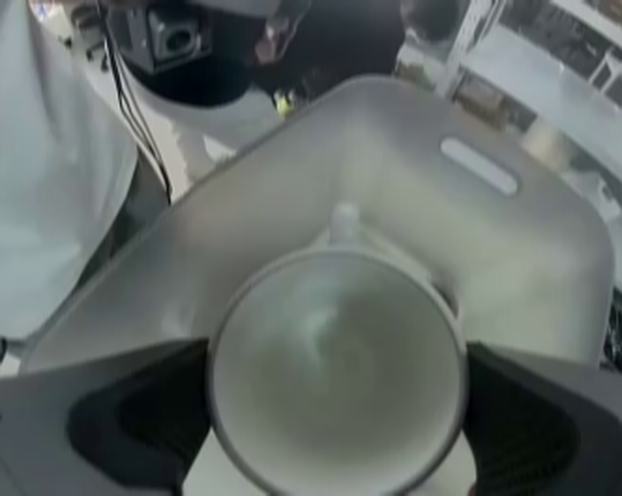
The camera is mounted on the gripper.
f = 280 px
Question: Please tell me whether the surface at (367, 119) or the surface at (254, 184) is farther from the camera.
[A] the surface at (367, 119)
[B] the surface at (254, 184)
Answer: A

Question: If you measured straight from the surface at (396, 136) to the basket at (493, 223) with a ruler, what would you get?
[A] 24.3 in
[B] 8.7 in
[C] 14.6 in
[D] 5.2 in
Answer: D

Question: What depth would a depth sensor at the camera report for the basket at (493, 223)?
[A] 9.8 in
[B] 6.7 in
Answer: A

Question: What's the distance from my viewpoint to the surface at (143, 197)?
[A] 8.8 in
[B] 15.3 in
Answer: B

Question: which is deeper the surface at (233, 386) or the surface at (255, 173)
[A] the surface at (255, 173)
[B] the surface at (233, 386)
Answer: A

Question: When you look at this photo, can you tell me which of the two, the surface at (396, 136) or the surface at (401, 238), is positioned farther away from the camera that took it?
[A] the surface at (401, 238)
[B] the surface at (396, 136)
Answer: A

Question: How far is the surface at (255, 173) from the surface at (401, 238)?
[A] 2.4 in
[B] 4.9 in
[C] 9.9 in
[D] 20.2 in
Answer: C

